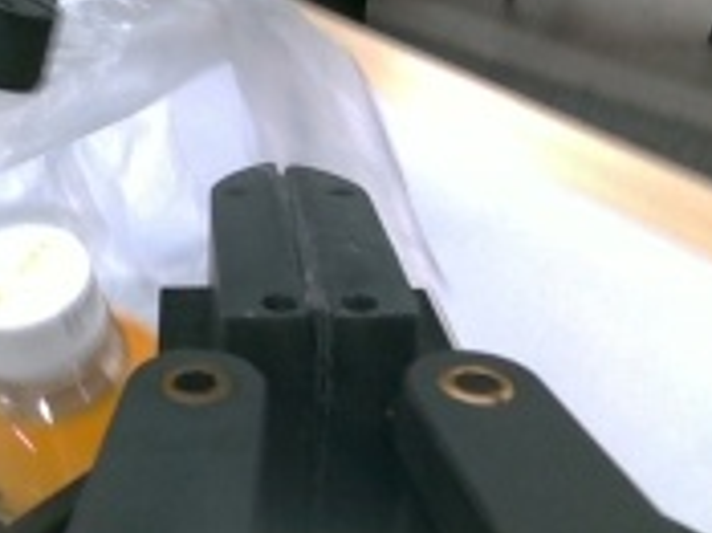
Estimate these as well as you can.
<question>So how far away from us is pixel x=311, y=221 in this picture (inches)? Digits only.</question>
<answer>4.0</answer>
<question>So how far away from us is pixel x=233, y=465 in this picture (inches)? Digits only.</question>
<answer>2.4</answer>
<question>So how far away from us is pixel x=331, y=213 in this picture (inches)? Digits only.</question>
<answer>4.2</answer>
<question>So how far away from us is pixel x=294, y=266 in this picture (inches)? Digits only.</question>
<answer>3.6</answer>
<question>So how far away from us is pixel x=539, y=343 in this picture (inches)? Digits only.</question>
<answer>15.0</answer>
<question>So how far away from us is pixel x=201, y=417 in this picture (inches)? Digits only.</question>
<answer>2.6</answer>
